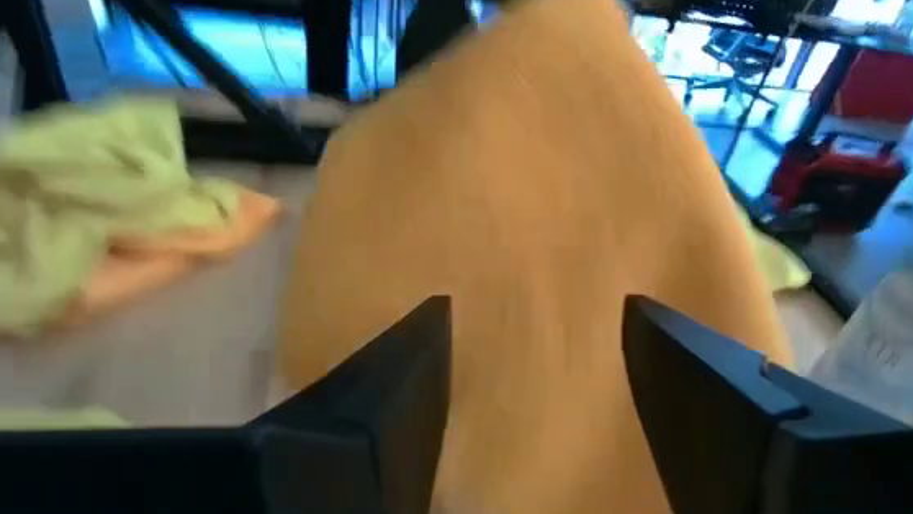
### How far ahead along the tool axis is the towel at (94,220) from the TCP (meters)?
0.248

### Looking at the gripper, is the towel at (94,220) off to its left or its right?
left

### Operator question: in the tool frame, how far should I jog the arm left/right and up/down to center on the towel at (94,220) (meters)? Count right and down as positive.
(-0.289, 0.068)

